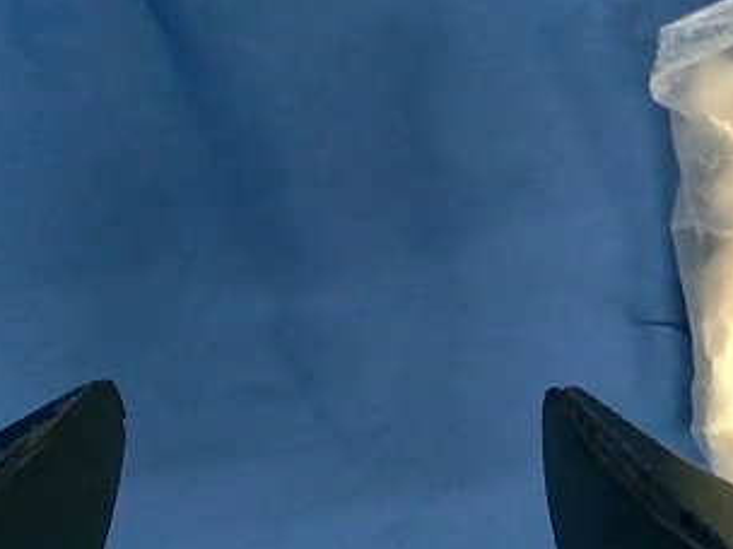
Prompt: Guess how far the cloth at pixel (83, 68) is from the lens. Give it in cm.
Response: 16.4

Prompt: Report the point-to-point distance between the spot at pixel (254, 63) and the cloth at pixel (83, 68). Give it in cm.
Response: 3.0

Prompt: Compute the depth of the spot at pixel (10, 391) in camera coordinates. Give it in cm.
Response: 18.4

